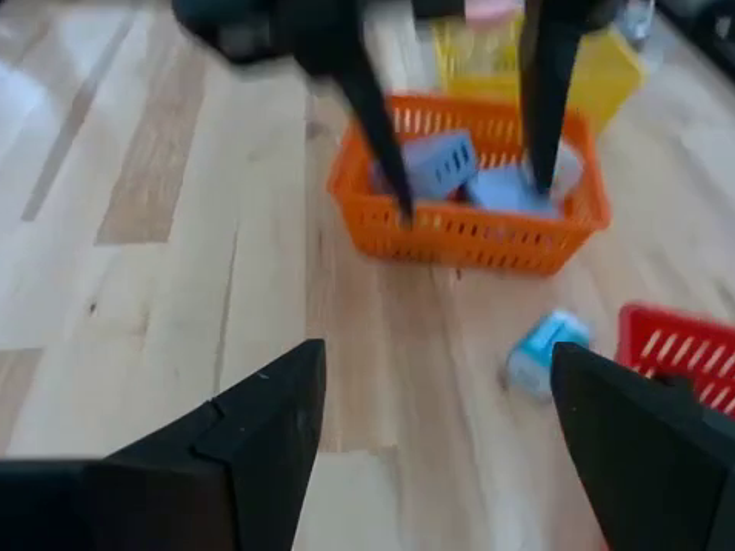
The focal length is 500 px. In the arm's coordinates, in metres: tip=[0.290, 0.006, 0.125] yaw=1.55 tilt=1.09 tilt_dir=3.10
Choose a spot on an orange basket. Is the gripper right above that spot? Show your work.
Orange basket: at (462, 213)
Going straight down, the gripper lands at: (401, 539)
Gap right in the image ≈ 0.030 m
Gap up in the image ≈ 0.149 m
Image right, in the arm's axes = (cos(yaw), sin(yaw)) = (cos(1.55), sin(1.55)) = (0.021, 1.000)
Image up, in the arm's axes = (-sin(yaw), cos(yaw)) = (-1.000, 0.021)
Move = gap right * image right + gap up * image up = 0.030 * (0.021, 1.000) + 0.149 * (-1.000, 0.021) = (-0.148, 0.033) m
Target = tip + move = (0.290, 0.006) + (-0.148, 0.033) = (0.142, 0.039) m
Length of the move = sqrt((-0.148)^2 + 0.033^2) = 0.152 m
Lined up (within 0.02 m)? 0.152 >= 0.02, so no
